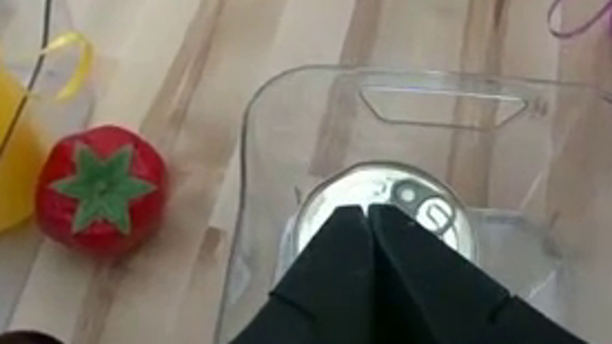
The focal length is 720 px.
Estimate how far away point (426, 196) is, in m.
0.345
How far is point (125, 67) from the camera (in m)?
0.452
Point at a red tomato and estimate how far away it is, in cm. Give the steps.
Position in the image: (103, 187)
Opposite edges: (86, 250), (119, 128)
Span in the image = √((119 - 86)² + (250 - 128)²) = 126 px
Real span ≈ 6.1 cm
Depth = focal length × real span / span in the image = 720 × 6.1 / 126 = 34.9 cm
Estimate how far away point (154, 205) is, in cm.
35.6
